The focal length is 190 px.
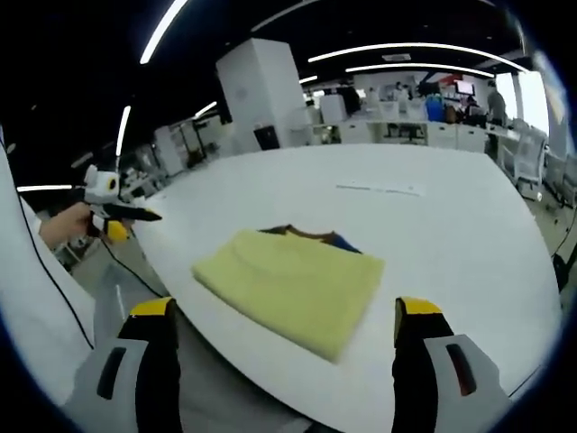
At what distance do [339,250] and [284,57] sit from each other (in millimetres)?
3742

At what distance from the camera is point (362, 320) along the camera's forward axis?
0.229 m

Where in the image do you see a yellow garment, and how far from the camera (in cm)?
(293, 290), 31.4 cm

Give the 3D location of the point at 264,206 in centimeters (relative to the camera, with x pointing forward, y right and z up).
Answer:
(63.5, -6.8, 3.6)

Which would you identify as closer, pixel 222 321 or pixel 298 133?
pixel 222 321

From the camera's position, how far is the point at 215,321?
0.287 meters

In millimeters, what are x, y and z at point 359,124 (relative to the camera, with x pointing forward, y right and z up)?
(2084, 934, 1173)

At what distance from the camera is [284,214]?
0.553 meters

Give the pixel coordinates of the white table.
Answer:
[451,234]

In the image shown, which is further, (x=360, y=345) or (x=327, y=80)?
(x=327, y=80)

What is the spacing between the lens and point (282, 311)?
11.08 inches

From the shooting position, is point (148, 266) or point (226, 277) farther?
point (148, 266)

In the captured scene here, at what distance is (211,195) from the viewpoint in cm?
91.5

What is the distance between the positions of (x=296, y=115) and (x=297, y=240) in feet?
8.901

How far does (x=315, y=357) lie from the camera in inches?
7.94

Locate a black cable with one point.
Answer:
(46, 271)

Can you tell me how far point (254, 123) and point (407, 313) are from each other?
339.8 centimetres

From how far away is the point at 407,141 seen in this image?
338.5 centimetres

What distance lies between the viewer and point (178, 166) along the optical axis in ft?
17.195

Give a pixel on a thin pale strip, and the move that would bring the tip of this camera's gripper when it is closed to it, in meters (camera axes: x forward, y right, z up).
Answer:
(379, 189), offset (0.406, 0.276, 0.139)

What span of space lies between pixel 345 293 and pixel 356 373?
130mm
